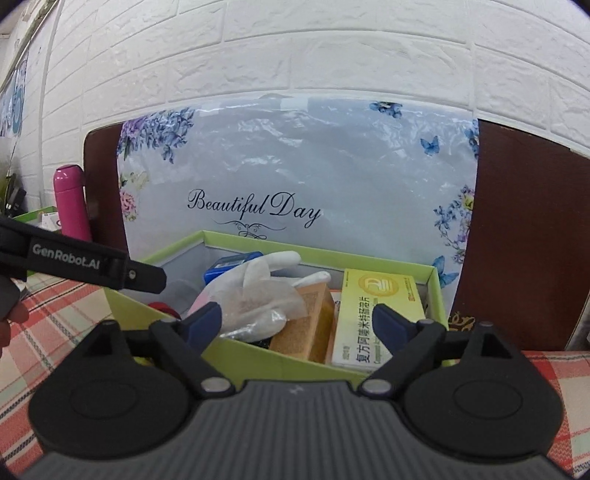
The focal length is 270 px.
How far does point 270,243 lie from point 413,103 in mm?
212

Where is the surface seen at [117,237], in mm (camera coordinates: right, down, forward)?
(-315, -2, 412)

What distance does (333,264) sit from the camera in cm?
27.8

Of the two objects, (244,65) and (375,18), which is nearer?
(375,18)

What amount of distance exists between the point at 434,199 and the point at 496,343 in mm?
191

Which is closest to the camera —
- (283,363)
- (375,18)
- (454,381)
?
(454,381)

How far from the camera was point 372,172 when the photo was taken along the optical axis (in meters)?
0.247

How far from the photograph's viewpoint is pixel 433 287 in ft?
0.729

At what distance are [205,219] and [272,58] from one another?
8.33 inches

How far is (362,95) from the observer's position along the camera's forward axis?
249 mm

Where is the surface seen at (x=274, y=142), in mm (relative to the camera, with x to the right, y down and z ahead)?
(-21, -99, 271)

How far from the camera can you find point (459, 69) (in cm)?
20.4

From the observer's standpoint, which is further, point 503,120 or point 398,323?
point 503,120

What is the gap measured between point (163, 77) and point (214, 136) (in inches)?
6.25

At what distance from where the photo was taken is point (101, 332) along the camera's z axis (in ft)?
0.230

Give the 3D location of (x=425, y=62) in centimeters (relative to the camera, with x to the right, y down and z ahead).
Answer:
(13.3, -18.0, 21.5)

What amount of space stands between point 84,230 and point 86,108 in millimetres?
260

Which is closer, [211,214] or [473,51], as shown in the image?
[473,51]

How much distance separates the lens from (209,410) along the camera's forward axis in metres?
0.047

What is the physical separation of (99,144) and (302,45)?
0.387 m

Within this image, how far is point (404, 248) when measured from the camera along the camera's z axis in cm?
25.6

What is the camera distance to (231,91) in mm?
295

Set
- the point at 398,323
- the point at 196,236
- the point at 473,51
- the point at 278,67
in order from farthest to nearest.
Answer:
the point at 196,236
the point at 278,67
the point at 473,51
the point at 398,323
